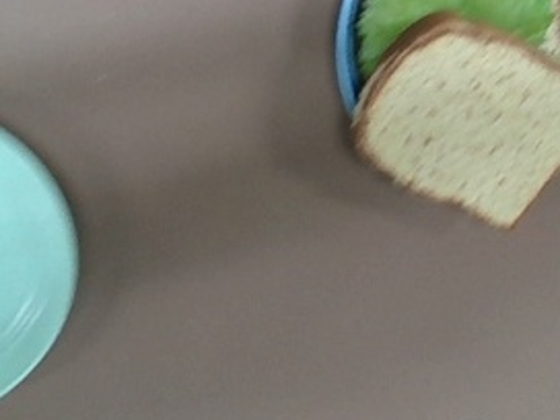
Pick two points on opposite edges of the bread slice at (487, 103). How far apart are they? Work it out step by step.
Physical span ≈ 11.1 cm
Edges: (439, 201), (518, 40)
Apparent span = sqrt((518 - 439)^2 + (201 - 40)^2) = 179 px
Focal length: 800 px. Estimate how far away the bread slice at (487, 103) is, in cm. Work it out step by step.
Depth = focal length * physical span / apparent span = 800 * 11.1 / 179 = 49.6 cm
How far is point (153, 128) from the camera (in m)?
0.482
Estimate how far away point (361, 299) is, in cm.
55.0
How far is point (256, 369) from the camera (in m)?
0.542
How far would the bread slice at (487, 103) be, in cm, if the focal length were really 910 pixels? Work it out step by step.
Depth = focal length * physical span / apparent span = 910 * 11.1 / 179 = 56.4 cm
